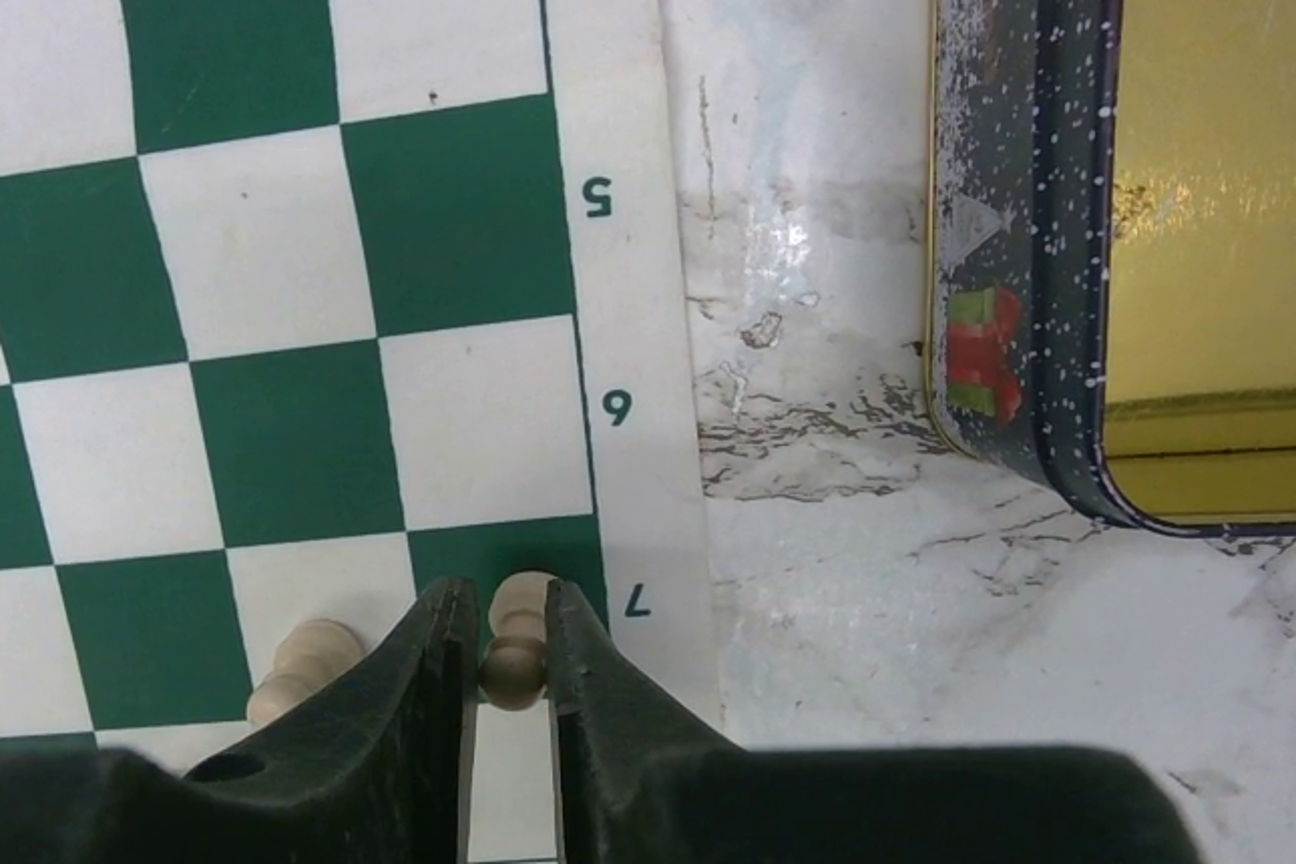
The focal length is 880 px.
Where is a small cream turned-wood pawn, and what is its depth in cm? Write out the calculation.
Pixel: (320, 652)
Opposite edges: (249, 701), (348, 629)
Span in pixels = √((348 - 249)² + (701 - 629)²) = 122 px
Actual span ≈ 2.3 cm
Depth = focal length × actual span / span in pixels = 880 × 2.3 / 122 = 16.6 cm
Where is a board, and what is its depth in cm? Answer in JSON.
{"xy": [189, 352], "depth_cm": 16.4}
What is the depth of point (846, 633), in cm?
16.7
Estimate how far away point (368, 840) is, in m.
0.067
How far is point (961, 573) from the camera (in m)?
0.163
